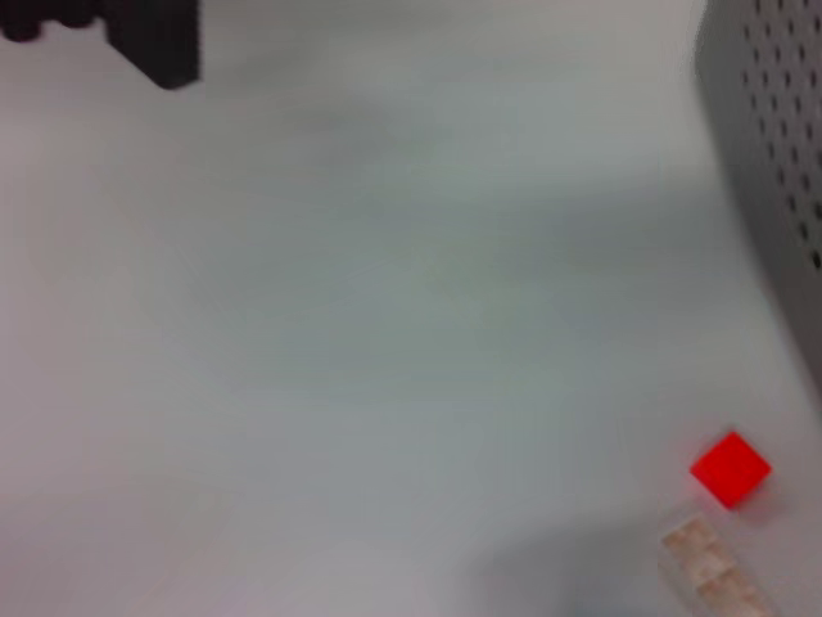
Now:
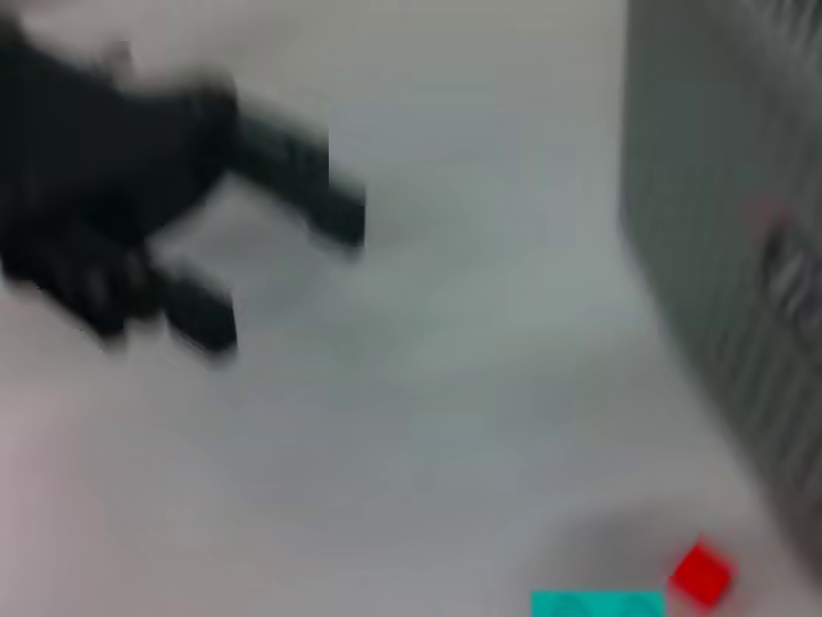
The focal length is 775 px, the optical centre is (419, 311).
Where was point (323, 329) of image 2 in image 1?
[315, 134]
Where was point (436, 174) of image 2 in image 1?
out of view
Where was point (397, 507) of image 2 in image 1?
[377, 355]
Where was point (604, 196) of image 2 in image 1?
[678, 30]
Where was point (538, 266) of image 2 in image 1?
[585, 103]
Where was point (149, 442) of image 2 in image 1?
[91, 232]
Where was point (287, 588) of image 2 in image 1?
[236, 425]
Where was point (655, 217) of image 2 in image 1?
[754, 61]
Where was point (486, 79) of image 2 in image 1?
out of view
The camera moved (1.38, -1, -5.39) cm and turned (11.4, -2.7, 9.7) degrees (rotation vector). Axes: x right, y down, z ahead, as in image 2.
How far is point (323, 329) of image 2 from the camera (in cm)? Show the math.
In image 1: (315, 134)
Lens distortion: small
With the camera's turn undone = (315, 134) rotated by (-11.4, 2.7, -9.7) degrees = (339, 307)
Disparity in y = 307 - 329 = -22 px
Pixels from centre = 307 - 311 = -4 px
Depth = (focal length × move down - pixels from centre × move ahead) / disparity = (775 × (-1) - (-4) × (-5.39)) / (-22) = (-775 - 21.56) / (-22) = -796.56 / (-22) = 36.2 cm
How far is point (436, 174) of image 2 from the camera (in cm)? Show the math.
In image 1: out of view, so can't triangulate
Estimated depth ≈ 41.6 cm
